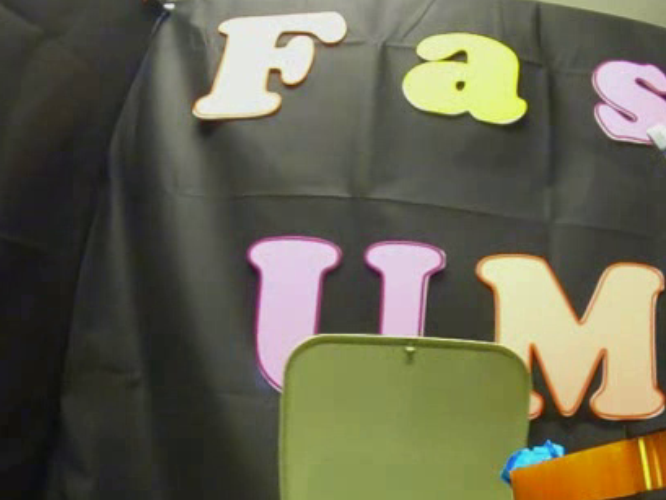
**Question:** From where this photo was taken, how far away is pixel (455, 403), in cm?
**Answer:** 34.5

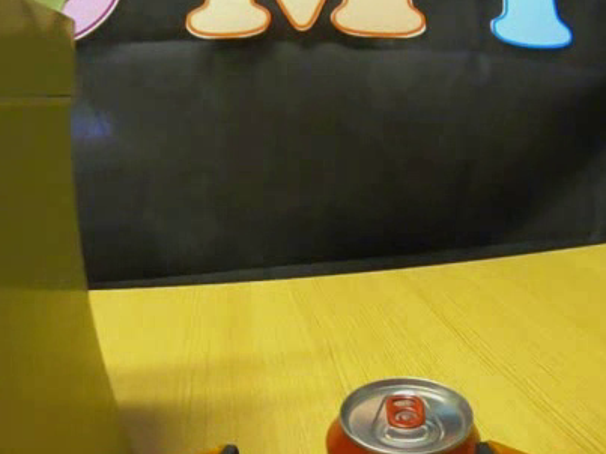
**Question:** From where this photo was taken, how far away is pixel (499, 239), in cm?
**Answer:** 72.9

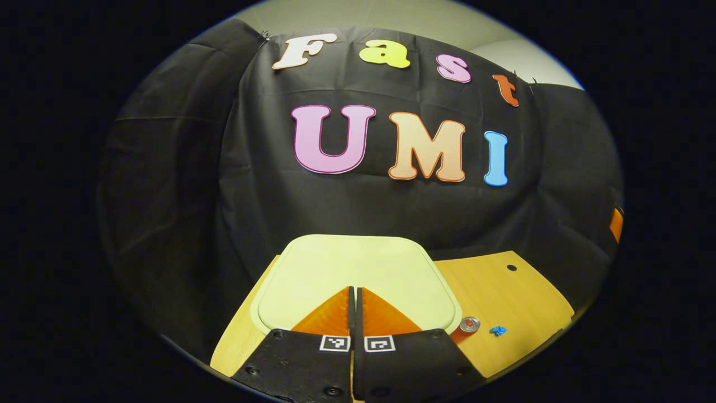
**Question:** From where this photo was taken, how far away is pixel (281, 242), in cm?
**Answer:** 72.7

